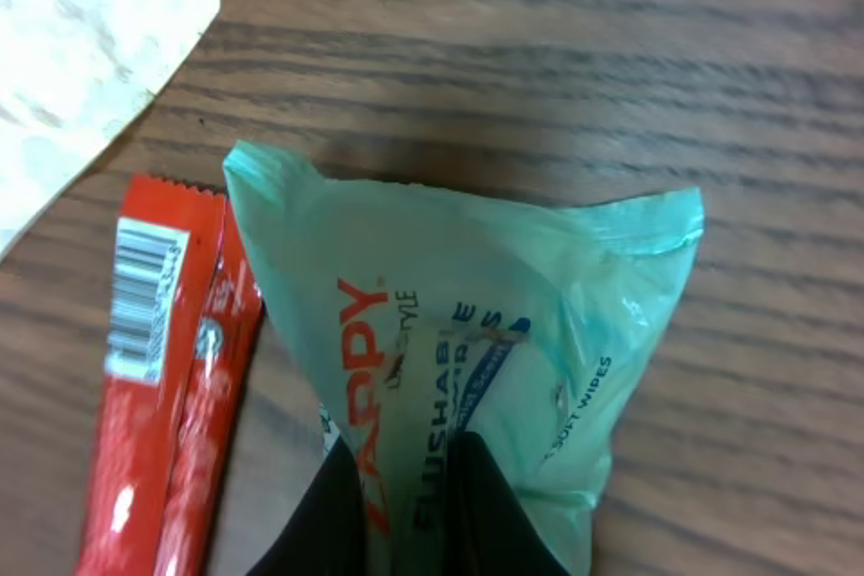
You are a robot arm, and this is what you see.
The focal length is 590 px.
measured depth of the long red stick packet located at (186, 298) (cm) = 12
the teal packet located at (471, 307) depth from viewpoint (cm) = 10
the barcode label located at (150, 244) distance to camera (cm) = 12
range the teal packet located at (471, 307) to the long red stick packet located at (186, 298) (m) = 0.06
